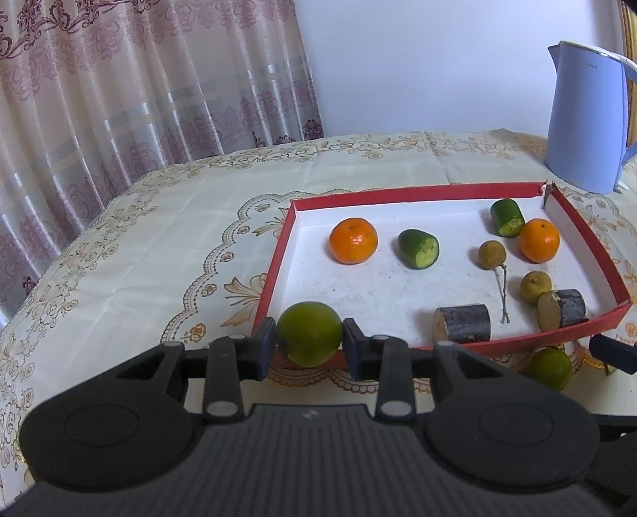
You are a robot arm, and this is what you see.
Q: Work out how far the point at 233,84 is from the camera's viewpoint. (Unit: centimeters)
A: It's roughly 89.8cm from the lens.
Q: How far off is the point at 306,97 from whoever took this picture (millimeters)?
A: The depth is 1189mm.
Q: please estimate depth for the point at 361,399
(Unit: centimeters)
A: I'd say 18.0cm.
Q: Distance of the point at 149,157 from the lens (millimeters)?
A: Close to 769mm.
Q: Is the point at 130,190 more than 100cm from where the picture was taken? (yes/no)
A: no
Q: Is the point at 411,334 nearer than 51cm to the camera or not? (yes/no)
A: yes
